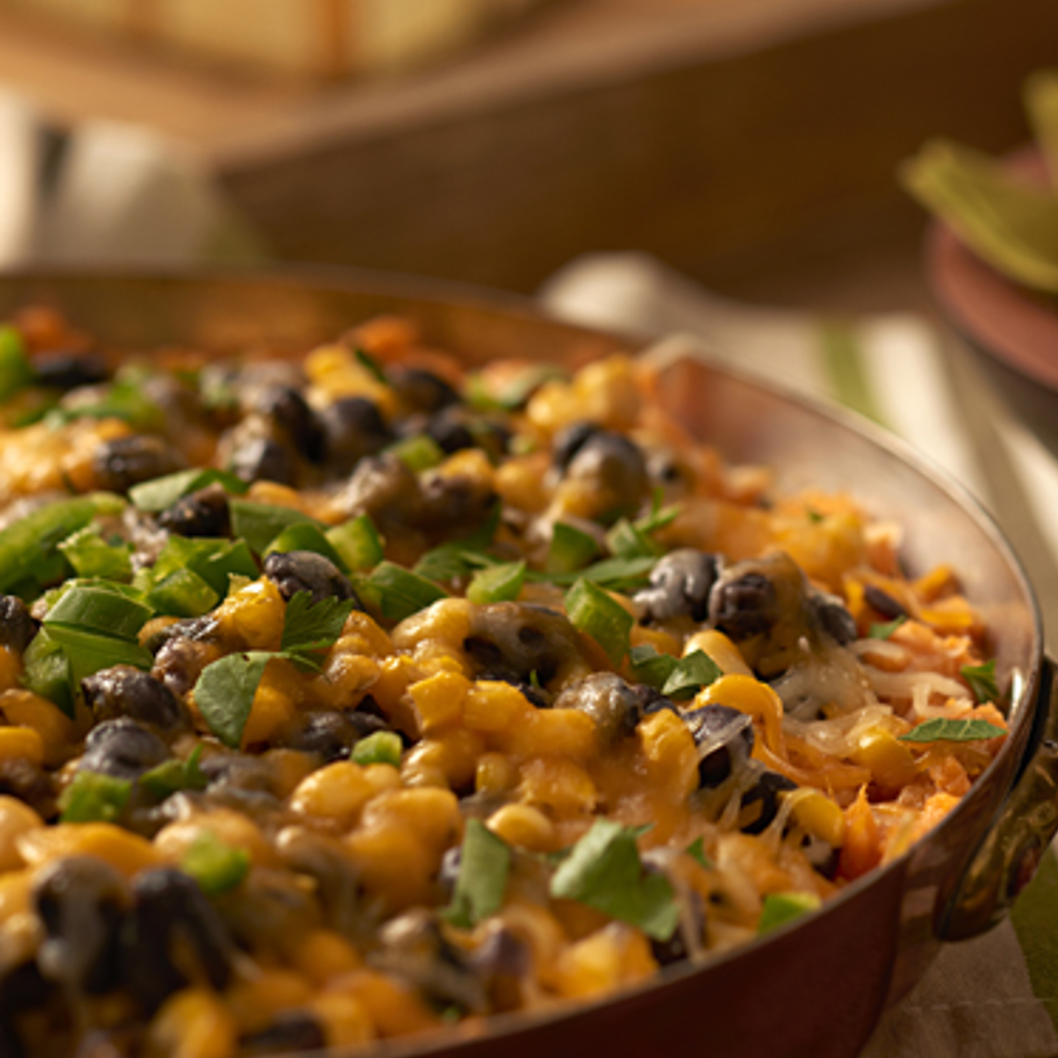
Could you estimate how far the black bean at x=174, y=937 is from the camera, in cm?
23.4 cm
